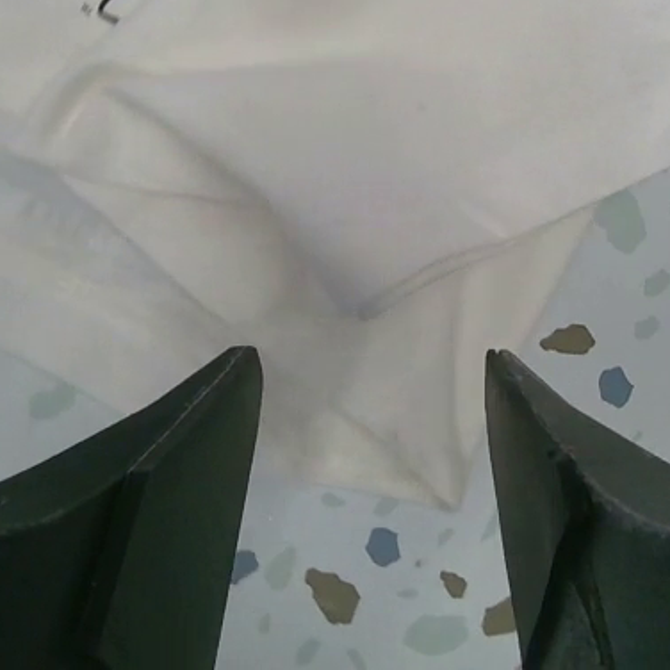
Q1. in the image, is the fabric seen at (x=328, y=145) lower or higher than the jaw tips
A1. Higher

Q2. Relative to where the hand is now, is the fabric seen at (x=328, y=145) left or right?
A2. Left

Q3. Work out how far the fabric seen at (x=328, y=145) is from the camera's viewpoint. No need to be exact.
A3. 215 millimetres

